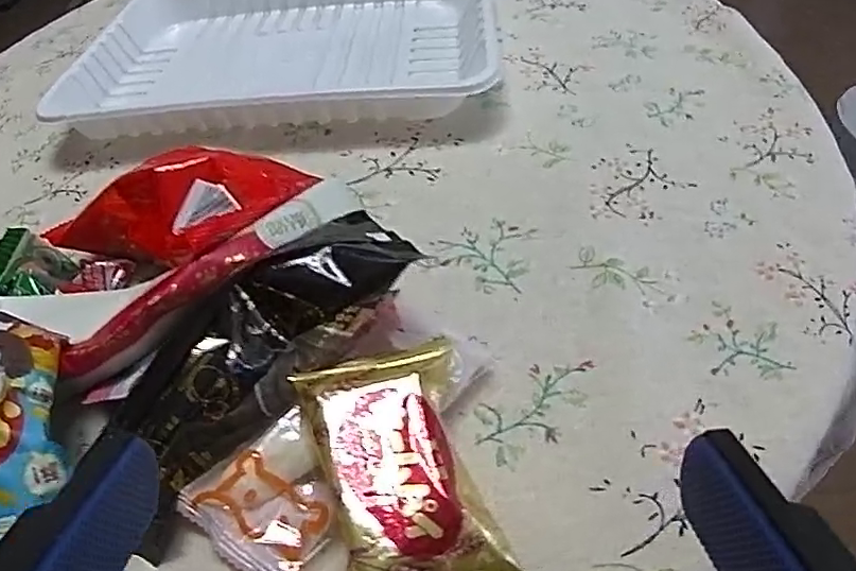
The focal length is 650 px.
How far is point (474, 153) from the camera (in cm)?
31.9
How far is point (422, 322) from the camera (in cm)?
24.5
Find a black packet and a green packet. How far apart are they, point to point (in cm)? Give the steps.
Black packet: at (211, 388), depth ≈ 18.3 cm
Green packet: at (22, 264), depth ≈ 25.6 cm
Offset in the image plane ≈ 12.3 cm
Depth offset = 25.6 - 18.3 = 7.3 cm
Distance = sqrt(offset in the image plane^2 + depth offset^2) = sqrt(12.3^2 + 7.3^2) = 14.3 cm
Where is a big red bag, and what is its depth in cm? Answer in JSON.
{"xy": [176, 202], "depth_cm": 24.2}
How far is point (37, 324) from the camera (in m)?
0.209
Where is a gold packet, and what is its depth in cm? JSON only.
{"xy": [429, 552], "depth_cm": 16.0}
